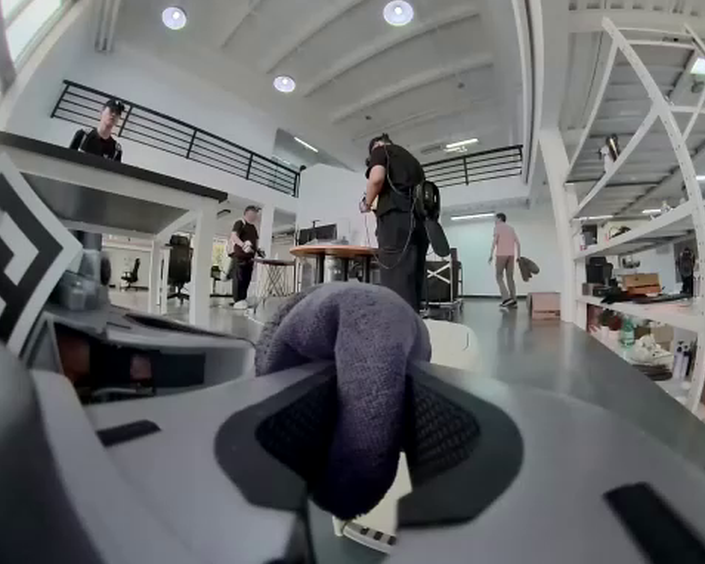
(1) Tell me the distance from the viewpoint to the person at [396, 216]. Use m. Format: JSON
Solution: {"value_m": 1.41}
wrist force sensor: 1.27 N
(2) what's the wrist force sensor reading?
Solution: 1.27 N
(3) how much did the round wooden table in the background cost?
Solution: i can't tell what the table cost from a photo.
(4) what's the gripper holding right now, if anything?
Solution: it's holding a soft, fuzzy purple-grey cloth that looks like a folded towel.
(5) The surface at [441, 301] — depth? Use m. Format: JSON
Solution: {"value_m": 2.81}
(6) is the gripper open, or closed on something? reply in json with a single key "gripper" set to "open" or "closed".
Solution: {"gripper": "closed"}
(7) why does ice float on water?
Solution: ice floats because water expands as it freezes, making it less dense than the liquid.
